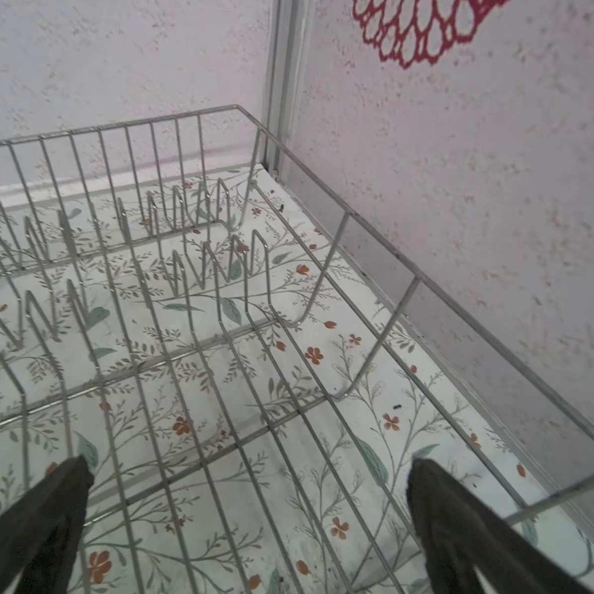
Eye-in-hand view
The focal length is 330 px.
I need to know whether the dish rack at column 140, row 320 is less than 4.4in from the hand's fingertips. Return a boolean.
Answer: false
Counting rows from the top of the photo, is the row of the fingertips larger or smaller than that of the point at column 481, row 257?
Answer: larger
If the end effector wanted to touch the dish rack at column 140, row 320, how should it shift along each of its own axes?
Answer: 4.0in to the left, then 3.2in down, then 8.3in forward
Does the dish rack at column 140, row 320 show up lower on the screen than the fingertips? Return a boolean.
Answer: false
